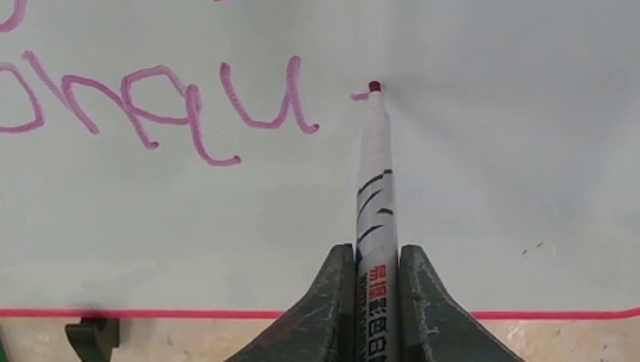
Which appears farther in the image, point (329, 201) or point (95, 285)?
point (95, 285)

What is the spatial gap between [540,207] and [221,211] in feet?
0.396

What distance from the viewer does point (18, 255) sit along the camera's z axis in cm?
27.3

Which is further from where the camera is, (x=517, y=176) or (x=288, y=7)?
(x=517, y=176)

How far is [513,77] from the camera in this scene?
17.3 cm

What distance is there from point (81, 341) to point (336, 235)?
0.469 ft

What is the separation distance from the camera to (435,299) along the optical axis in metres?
0.101

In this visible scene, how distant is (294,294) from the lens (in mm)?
283

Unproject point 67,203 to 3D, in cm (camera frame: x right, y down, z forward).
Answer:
(-9.4, 0.8, 24.2)

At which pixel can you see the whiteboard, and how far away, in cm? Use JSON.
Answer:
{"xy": [590, 44], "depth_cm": 16.1}

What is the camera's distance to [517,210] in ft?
0.727

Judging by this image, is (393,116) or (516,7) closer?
(516,7)

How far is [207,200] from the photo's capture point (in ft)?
0.764

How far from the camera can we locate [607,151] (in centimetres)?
19.2

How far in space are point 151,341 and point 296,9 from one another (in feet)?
0.739

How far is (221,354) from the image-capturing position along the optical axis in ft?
1.067

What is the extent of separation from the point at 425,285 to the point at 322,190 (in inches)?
4.63

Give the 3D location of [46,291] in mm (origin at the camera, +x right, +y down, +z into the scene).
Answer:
(-124, 51, 296)
